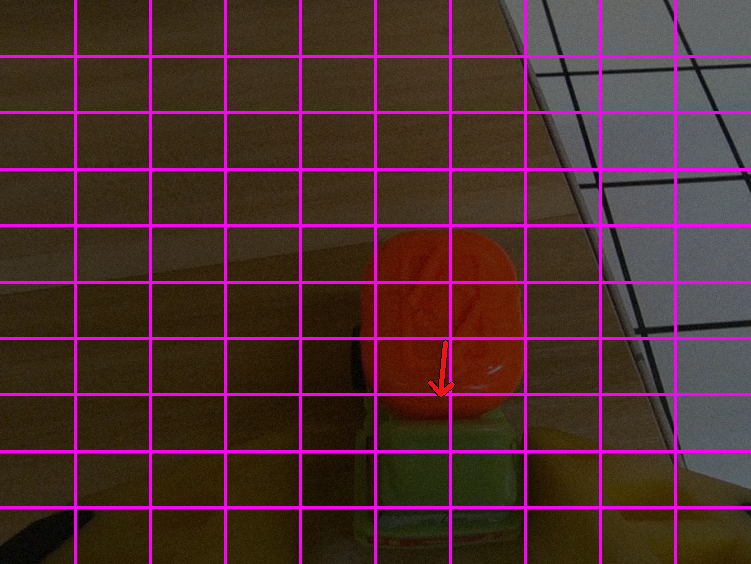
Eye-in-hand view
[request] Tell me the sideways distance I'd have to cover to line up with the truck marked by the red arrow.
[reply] 0.004m to the right
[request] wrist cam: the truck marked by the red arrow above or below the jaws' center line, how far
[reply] 0.027m up
